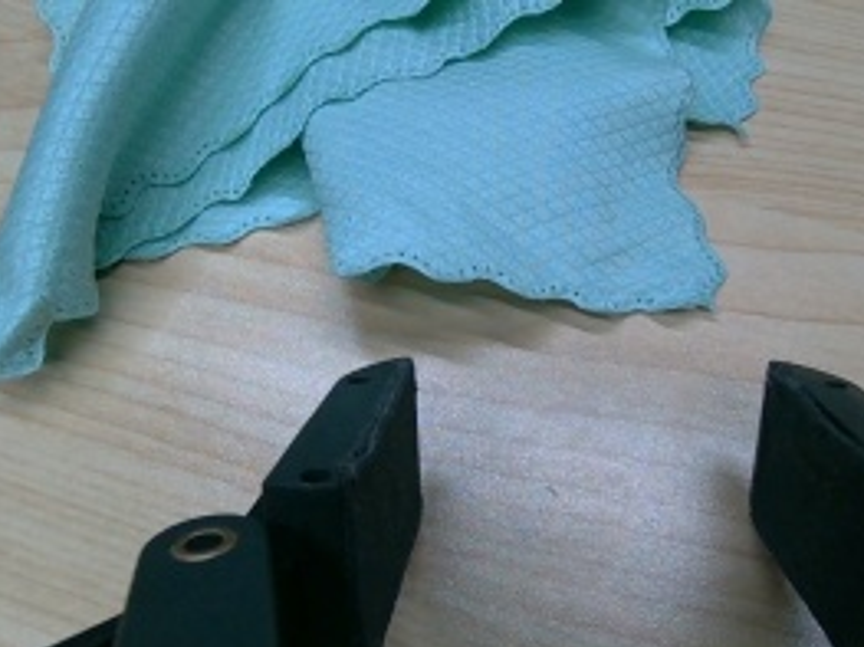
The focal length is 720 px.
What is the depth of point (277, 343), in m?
0.12
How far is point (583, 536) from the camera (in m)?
0.10
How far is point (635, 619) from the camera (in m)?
0.10
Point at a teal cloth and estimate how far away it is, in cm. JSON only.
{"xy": [468, 123], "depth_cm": 13.1}
